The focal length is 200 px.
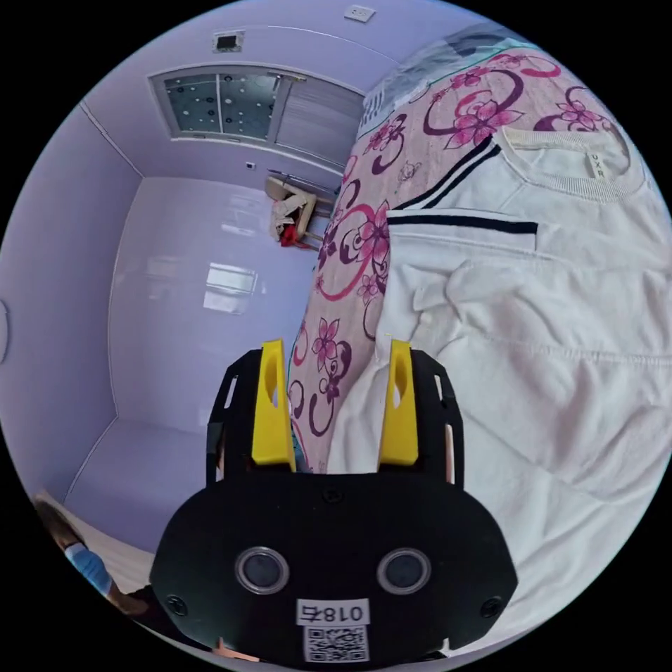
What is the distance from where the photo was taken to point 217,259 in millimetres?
2075

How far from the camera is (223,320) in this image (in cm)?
223.0

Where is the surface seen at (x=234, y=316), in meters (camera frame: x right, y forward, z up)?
(-1.247, 2.266, 0.248)

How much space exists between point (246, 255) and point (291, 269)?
0.590 meters

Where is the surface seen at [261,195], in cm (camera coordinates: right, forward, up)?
(-93.5, 206.2, 177.3)

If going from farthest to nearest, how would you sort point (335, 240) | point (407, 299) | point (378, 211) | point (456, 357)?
1. point (335, 240)
2. point (378, 211)
3. point (407, 299)
4. point (456, 357)

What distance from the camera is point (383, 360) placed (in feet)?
0.937

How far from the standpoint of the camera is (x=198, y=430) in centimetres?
232.5

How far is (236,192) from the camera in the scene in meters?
1.954

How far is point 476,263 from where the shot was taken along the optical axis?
16.9cm

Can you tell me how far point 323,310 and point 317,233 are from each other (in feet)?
6.674

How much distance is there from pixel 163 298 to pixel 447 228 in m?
2.893

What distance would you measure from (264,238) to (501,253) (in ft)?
8.443

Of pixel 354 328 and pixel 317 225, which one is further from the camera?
pixel 317 225

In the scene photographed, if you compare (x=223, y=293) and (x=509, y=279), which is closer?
(x=509, y=279)

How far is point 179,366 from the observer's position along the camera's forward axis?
2.122 m

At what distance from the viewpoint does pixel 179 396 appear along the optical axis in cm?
217.3

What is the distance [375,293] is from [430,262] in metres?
0.129

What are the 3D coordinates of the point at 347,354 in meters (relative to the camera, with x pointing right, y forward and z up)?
(0.024, 0.392, -0.038)

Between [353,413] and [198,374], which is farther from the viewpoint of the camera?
[198,374]

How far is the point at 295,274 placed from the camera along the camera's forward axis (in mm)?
2404

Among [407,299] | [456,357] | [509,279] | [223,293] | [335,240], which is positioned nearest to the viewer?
[509,279]

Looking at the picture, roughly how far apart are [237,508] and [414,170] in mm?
478
